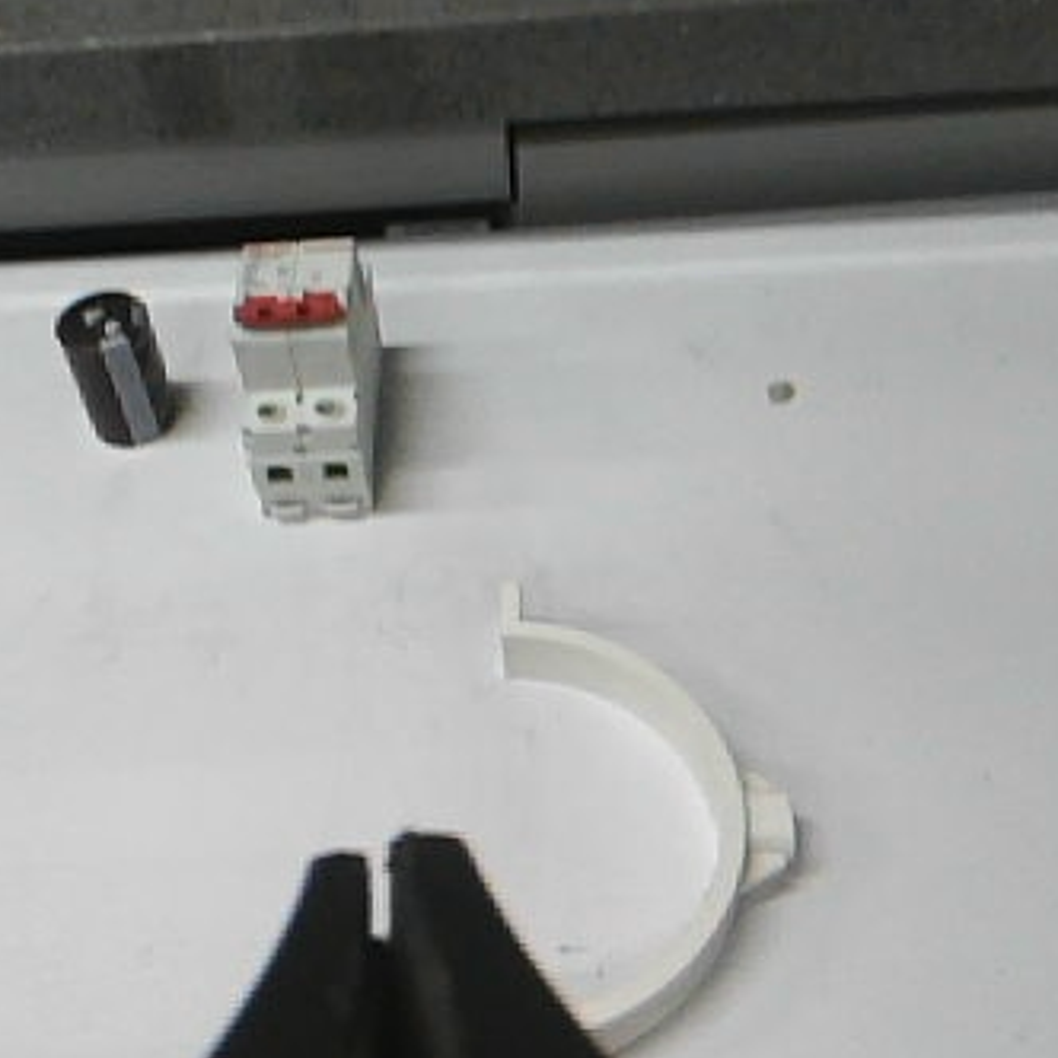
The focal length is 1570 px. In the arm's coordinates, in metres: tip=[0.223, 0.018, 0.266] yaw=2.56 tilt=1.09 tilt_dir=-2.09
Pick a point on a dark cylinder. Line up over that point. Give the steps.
Dark cylinder: pixel (103, 329)
Where the gripper would land: below the image
Offset right in the image ~ -0.116 m
Offset up in the image ~ 0.324 m
Image right, in the arm's axes = (cos(yaw), sin(yaw)) = (cos(2.56), sin(2.56)) = (-0.836, 0.549)
Image up, in the arm's axes = (-sin(yaw), cos(yaw)) = (-0.549, -0.836)
Move = offset right * image right + offset up * image up = -0.116 * (-0.836, 0.549) + 0.324 * (-0.549, -0.836) = (-0.081, -0.335) m
Target = tip + move = (0.223, 0.018) + (-0.081, -0.335) = (0.142, -0.317) m
Length of the move = sqrt((-0.081)**2 + (-0.335)**2) = 0.345 m
Lined up before the move (within 0.02 m)? 0.345 >= 0.02, so no
